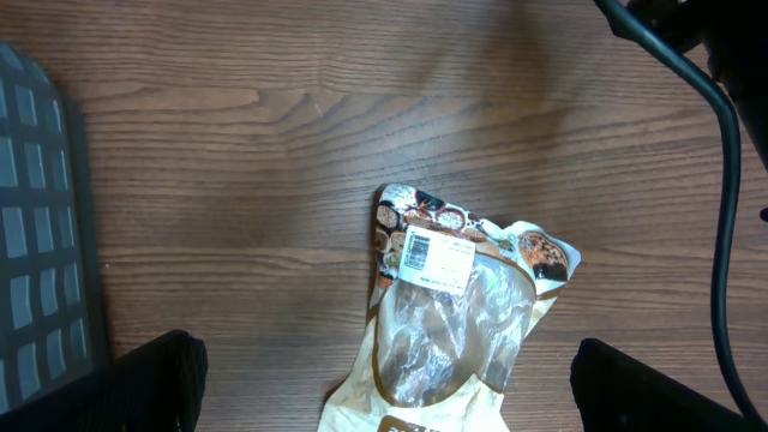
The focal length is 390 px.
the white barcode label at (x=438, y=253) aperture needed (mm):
49
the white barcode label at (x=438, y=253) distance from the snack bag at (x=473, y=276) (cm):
2.9
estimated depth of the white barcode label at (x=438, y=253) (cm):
27.1
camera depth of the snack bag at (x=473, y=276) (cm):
27.2
